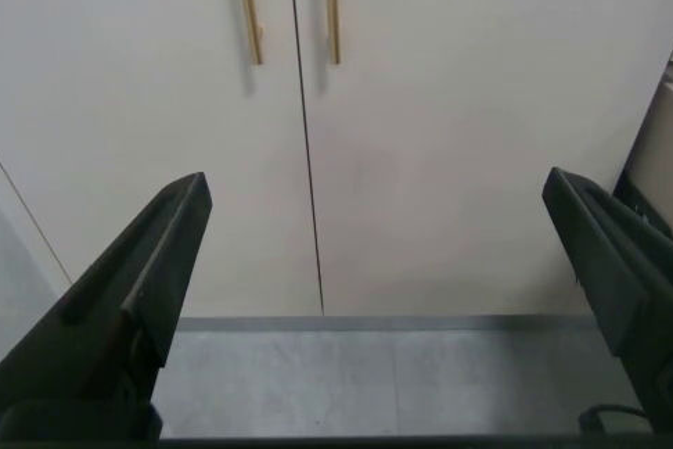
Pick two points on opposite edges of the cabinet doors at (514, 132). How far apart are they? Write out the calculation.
Actual span ~ 40.0 cm
Edges: (309, 132), (636, 132)
Span in pixels = 636 - 309 = 327 px
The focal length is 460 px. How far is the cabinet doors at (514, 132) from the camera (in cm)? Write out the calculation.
Depth = focal length * actual span / span in pixels = 460 * 40.0 / 327 = 56.3 cm
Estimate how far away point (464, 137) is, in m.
0.556
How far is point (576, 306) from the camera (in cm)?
76.2
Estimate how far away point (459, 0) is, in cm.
45.4
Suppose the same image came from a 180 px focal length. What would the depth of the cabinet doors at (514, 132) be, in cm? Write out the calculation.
Depth = focal length * actual span / span in pixels = 180 * 40.0 / 327 = 22.0 cm
